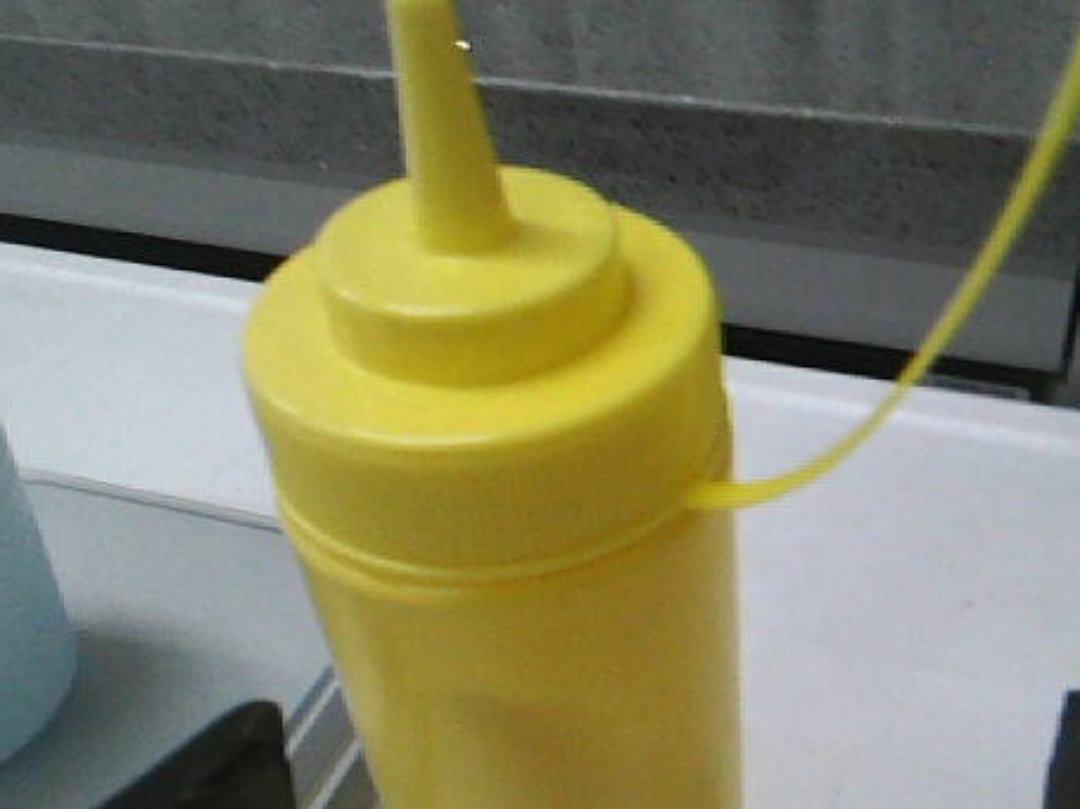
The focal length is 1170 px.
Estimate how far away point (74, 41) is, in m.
0.449
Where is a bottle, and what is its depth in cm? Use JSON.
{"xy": [483, 357], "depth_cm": 13.1}
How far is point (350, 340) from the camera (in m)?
0.136
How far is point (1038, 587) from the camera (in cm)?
33.2
